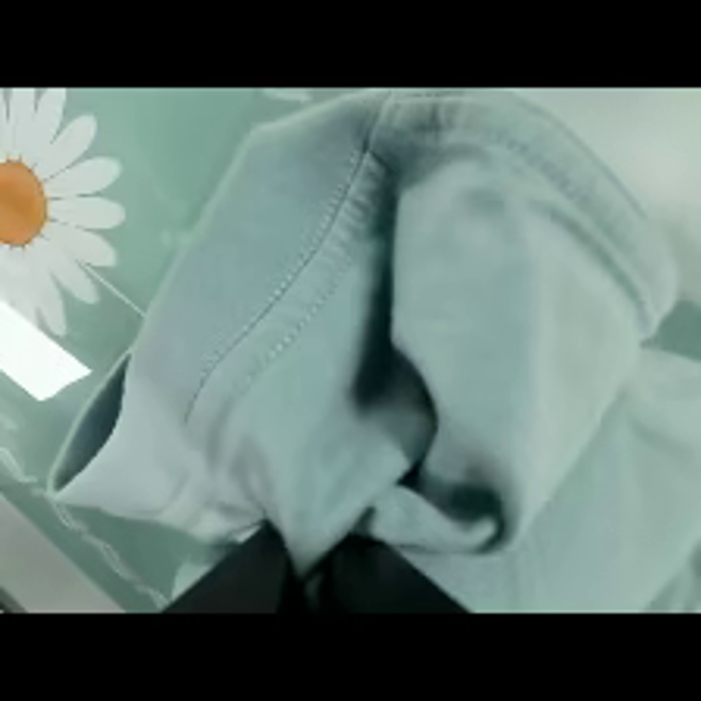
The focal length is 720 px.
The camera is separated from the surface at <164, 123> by thirteen inches.
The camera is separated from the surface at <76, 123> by fourteen inches.
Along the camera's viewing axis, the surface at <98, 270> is fourteen inches out.
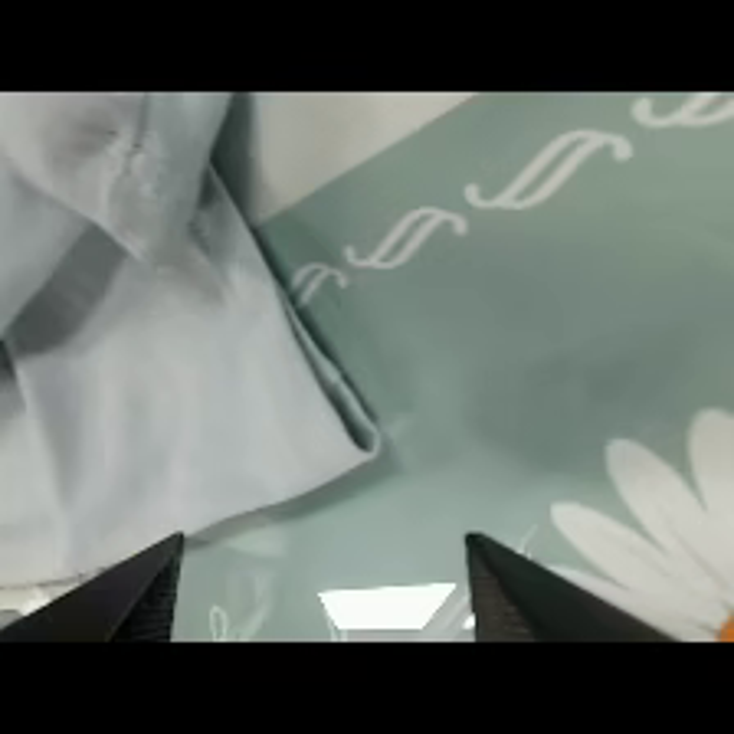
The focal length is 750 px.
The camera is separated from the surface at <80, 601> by six inches.
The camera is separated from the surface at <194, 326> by nine inches.
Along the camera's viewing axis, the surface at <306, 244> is eight inches out.
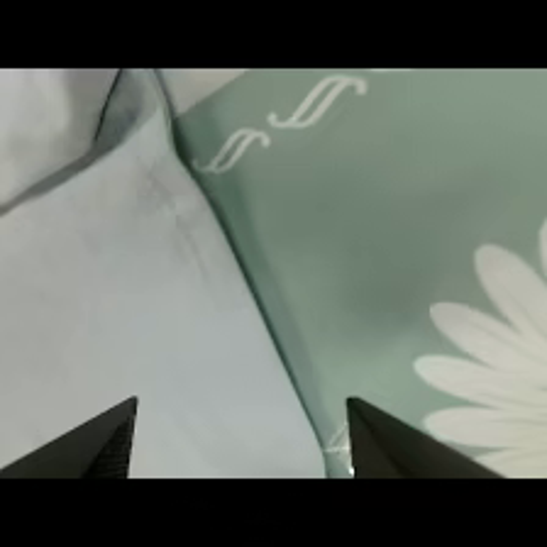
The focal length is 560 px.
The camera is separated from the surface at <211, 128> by eight inches.
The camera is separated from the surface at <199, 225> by eight inches.
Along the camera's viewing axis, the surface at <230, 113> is eight inches out.
